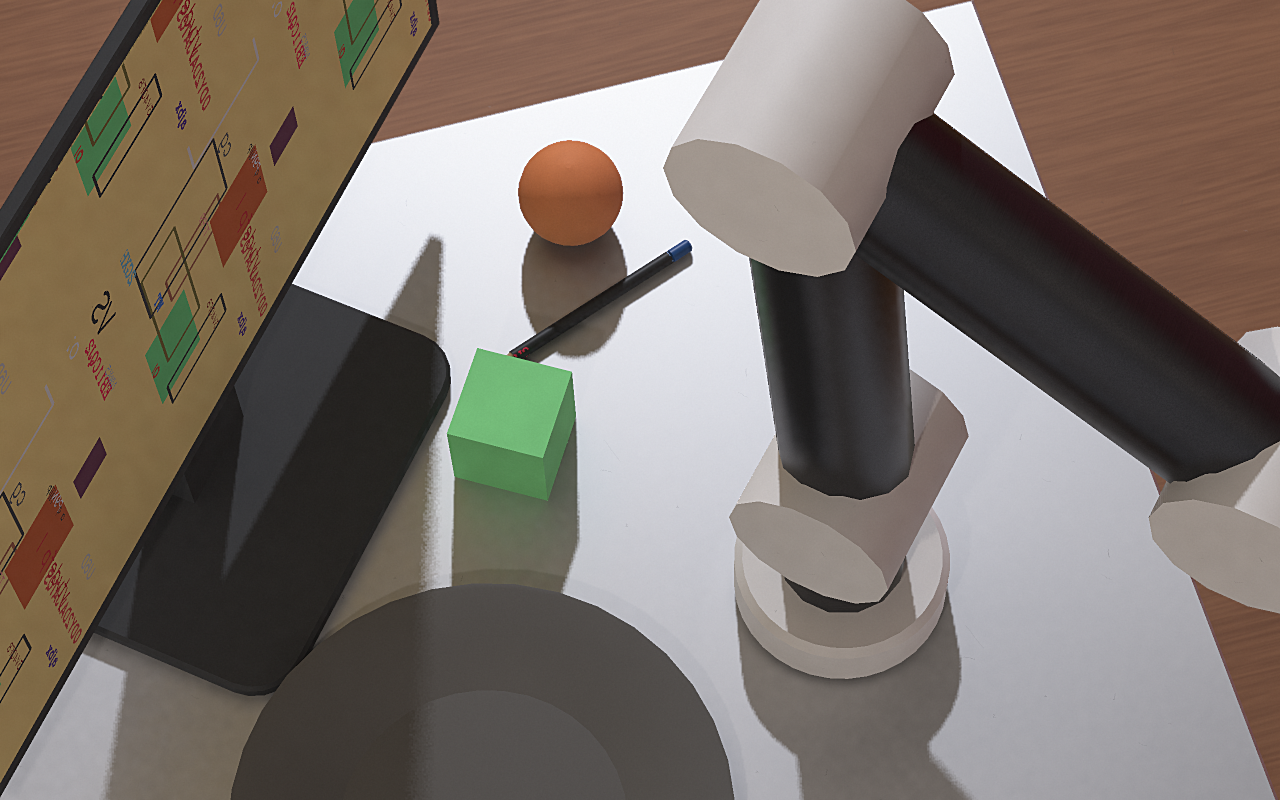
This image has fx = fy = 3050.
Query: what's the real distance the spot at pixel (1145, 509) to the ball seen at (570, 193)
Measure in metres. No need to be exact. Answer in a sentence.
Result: It's about 0.3 m.
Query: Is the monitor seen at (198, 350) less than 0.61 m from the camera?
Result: No.
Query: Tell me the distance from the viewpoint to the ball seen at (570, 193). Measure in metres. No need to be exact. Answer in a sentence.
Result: The camera is 1.6 m from the ball seen at (570, 193).
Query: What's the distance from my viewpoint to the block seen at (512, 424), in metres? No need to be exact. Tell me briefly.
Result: Around 1.6 m.
